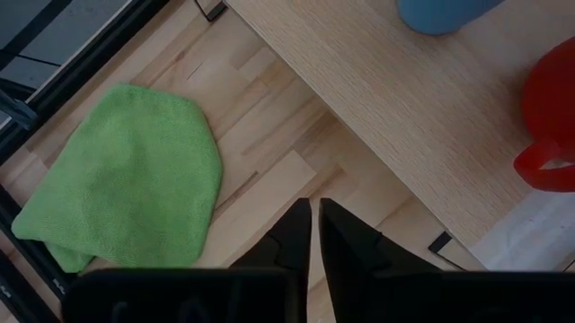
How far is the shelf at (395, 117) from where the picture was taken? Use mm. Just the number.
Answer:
201
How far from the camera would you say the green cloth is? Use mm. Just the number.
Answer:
342
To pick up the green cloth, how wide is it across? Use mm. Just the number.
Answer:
208
